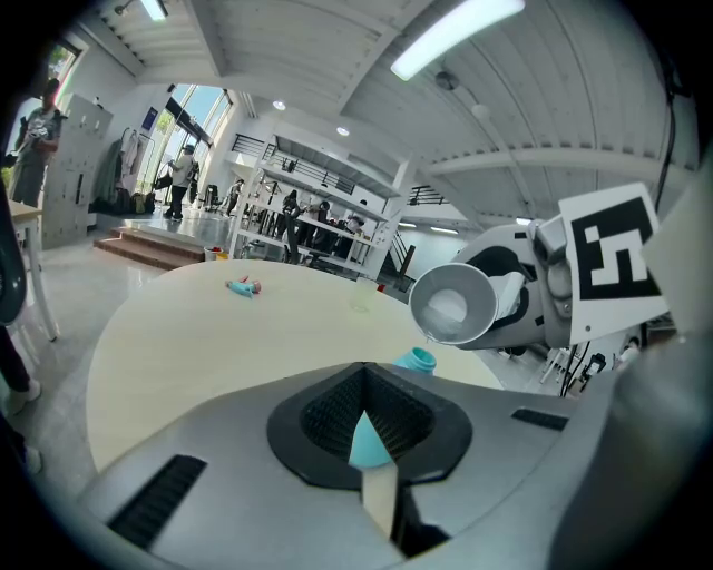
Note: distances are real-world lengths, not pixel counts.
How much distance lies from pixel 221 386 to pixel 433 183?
12.708ft

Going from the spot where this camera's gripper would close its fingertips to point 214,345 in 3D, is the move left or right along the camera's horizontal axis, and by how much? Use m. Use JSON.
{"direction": "left", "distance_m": 0.229}

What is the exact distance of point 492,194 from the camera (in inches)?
100.52

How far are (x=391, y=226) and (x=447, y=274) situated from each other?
100.06 inches

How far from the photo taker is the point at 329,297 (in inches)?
22.77

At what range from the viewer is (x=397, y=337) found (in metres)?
0.47

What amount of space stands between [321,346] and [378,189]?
8.656 feet

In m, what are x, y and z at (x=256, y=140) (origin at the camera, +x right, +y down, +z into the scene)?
(-4.277, -5.922, 5.108)

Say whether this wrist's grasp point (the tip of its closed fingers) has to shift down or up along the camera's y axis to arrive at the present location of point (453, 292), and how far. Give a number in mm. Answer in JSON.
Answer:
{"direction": "up", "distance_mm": 43}

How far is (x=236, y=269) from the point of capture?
0.48m

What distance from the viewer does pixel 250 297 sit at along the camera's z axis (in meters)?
0.37

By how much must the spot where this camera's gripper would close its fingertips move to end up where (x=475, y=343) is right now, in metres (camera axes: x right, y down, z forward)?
(0.107, 0.007, 0.033)

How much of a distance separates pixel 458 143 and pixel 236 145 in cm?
811.0

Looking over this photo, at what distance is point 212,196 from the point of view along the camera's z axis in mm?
4878

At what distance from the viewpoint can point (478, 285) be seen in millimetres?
137

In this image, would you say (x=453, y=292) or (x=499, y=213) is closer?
(x=453, y=292)

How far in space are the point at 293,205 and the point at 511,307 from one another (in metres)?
6.78

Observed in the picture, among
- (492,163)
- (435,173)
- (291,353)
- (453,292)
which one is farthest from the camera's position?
(435,173)

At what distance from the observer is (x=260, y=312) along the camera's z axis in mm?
337

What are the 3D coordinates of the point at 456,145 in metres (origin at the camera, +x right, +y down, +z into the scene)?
(1.431, -2.039, 1.873)

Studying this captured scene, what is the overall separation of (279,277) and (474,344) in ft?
1.96

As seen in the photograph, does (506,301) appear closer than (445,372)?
No

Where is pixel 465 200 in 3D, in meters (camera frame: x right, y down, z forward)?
(2.460, -1.907, 3.325)

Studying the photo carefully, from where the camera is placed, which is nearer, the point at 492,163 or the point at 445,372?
the point at 445,372

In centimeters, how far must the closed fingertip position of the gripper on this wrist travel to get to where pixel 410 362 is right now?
4.4

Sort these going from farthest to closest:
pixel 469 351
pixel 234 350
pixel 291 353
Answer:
pixel 469 351 → pixel 291 353 → pixel 234 350

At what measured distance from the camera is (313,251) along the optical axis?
208.5cm
